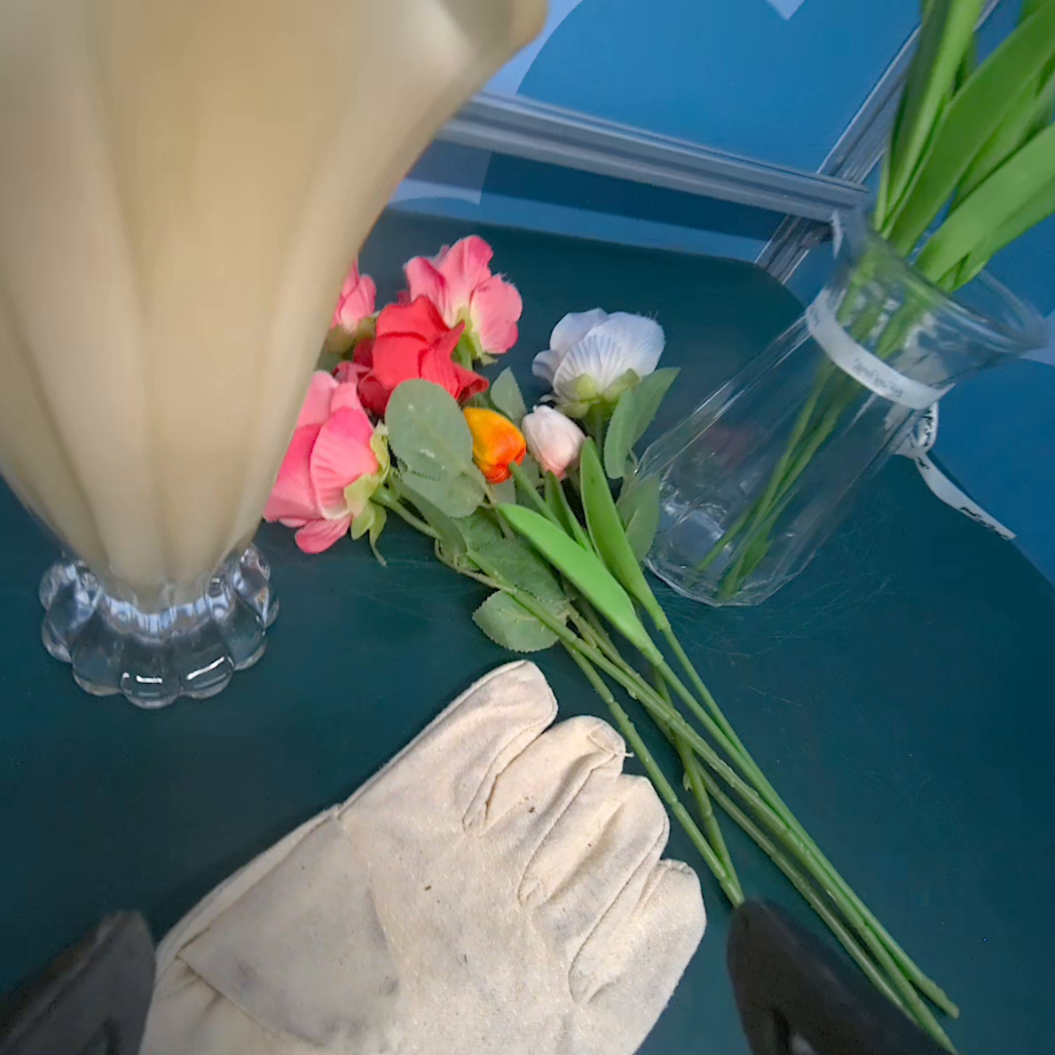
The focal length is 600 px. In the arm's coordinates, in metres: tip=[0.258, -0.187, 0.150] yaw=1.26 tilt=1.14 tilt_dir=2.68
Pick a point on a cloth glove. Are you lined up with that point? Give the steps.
Cloth glove: pixel (474, 918)
Where the gripper would land, going straight down: (324, 982)
Gap right in the picture ≈ 0.055 m
Gap up in the picture ≈ 0.020 m
Picture right, in the arm's axes = (cos(yaw), sin(yaw)) = (cos(1.26), sin(1.26)) = (0.306, 0.952)
Picture up, in the arm's axes = (-sin(yaw), cos(yaw)) = (-0.952, 0.306)
Move = gap right × picture right + gap up × picture up = 0.055 × (0.306, 0.952) + 0.020 × (-0.952, 0.306) = (-0.002, 0.058) m
Target = tip + move = (0.258, -0.187) + (-0.002, 0.058) = (0.256, -0.129) m
Distance to move = √((-0.002)² + 0.058²) = 0.058 m
Lined up (within 0.02 m)? 0.058 ≥ 0.02, so no
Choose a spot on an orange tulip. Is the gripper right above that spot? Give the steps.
Orange tulip: pixel (497, 441)
Where the gripper would land, going straight down: (324, 982)
Gap right in the picture ≈ 0.060 m
Gap up in the picture ≈ 0.222 m
Picture right, in the arm's axes = (cos(yaw), sin(yaw)) = (cos(1.26), sin(1.26)) = (0.306, 0.952)
Picture up, in the arm's axes = (-sin(yaw), cos(yaw)) = (-0.952, 0.306)
Move = gap right × picture right + gap up × picture up = 0.060 × (0.306, 0.952) + 0.222 × (-0.952, 0.306) = (-0.193, 0.125) m
Target = tip + move = (0.258, -0.187) + (-0.193, 0.125) = (0.065, -0.062) m
Distance to move = √((-0.193)² + 0.125²) = 0.230 m
Lined up (within 0.02 m)? 0.230 ≥ 0.02, so no
